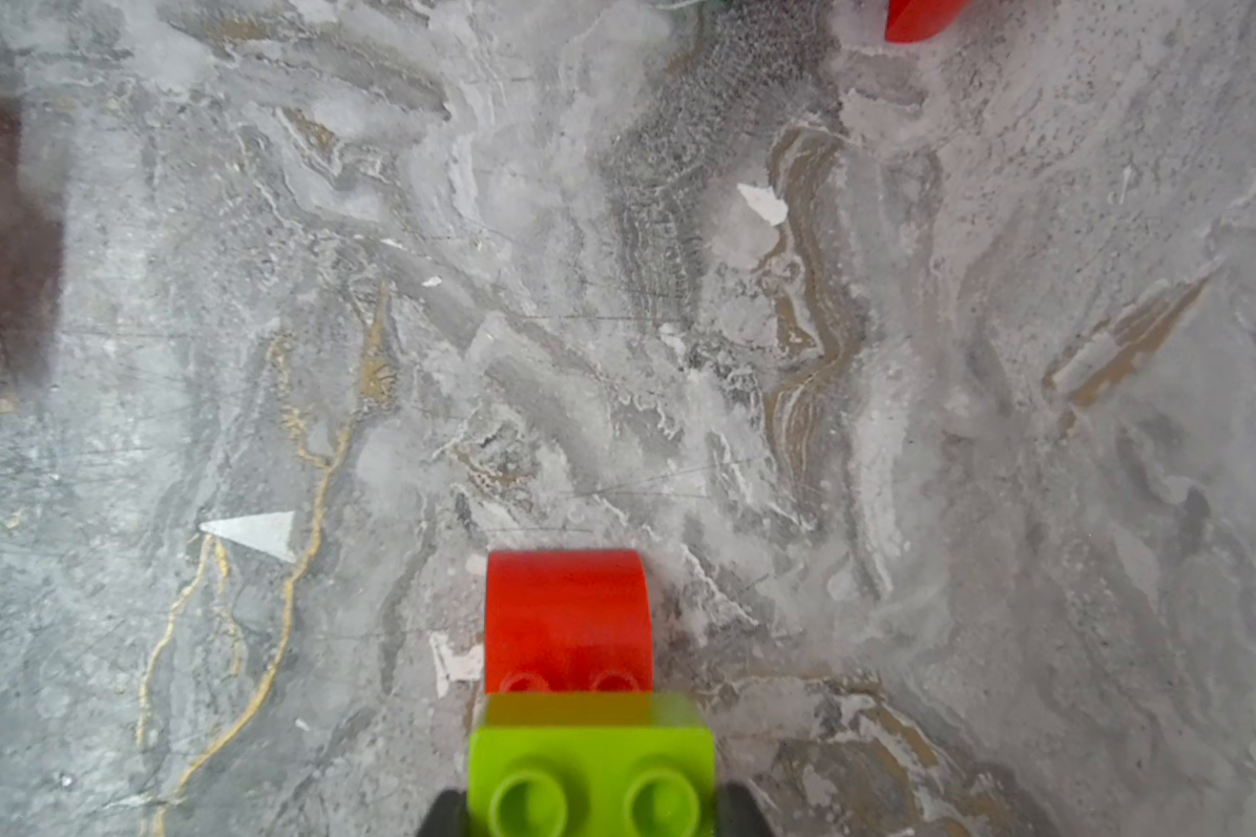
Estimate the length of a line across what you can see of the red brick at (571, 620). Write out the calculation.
Actual size ≈ 3.1 cm
Edges: (484, 622), (651, 620)
Apparent size = √((651 - 484)² + (622 - 620)²) = 167 px
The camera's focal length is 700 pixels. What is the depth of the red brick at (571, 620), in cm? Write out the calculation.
Depth = focal length × actual size / apparent size = 700 × 3.1 / 167 = 13.0 cm
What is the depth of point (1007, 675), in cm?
16.0
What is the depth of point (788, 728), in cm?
15.4
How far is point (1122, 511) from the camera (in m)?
0.17
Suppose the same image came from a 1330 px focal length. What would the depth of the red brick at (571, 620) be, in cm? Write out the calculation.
Depth = focal length × actual size / apparent size = 1330 × 3.1 / 167 = 24.7 cm
